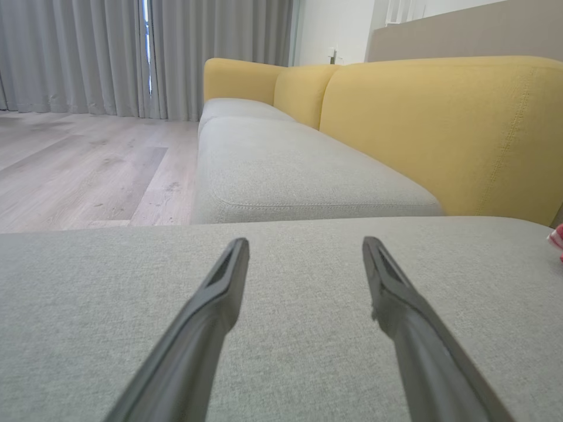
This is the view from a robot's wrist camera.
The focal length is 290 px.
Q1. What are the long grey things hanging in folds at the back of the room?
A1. They are curtains.

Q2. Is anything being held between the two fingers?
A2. No, there is nothing held between the fingers.

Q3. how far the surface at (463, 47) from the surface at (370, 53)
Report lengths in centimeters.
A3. 72.4cm.

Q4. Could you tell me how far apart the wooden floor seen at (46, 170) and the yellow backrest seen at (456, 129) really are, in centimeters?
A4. 183.2cm.

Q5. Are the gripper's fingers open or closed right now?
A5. The gripper's fingers are open, with a gap between them.

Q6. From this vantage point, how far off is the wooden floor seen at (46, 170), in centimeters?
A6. 151.6cm.

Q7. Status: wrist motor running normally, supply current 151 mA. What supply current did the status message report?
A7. 151 mA

